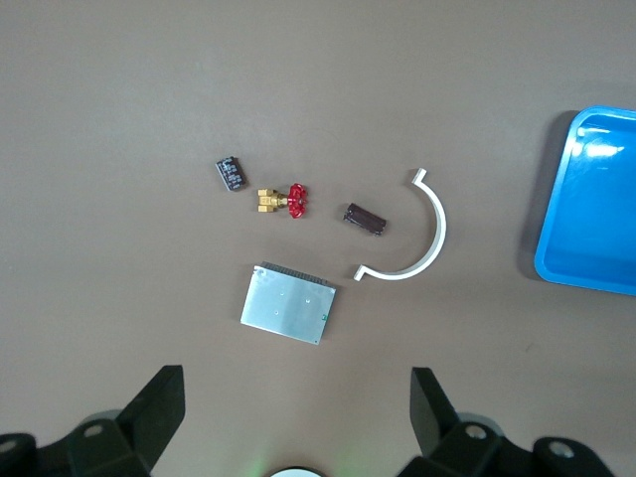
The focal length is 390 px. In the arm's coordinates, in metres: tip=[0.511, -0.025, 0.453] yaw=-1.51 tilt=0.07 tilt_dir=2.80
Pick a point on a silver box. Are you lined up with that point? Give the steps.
Silver box: pixel (288, 302)
Spot straight below the gripper: (322, 239)
Error right in the picture ≈ -0.054 m
Error up in the picture ≈ -0.095 m
Picture right, in the arm's axes = (cos(yaw), sin(yaw)) = (cos(-1.51), sin(-1.51)) = (0.061, -0.998)
Picture up, in the arm's axes = (-sin(yaw), cos(yaw)) = (0.998, 0.061)
Move = error right * picture right + error up * picture up = -0.054 * (0.061, -0.998) + (-0.095) * (0.998, 0.061) = (-0.098, 0.048) m
Target = tip + move = (0.511, -0.025) + (-0.098, 0.048) = (0.413, 0.023) m
Length of the move = sqrt((-0.098)^2 + 0.048^2) = 0.109 m
Lined up (within 0.02 m)? 0.109 >= 0.02, so no
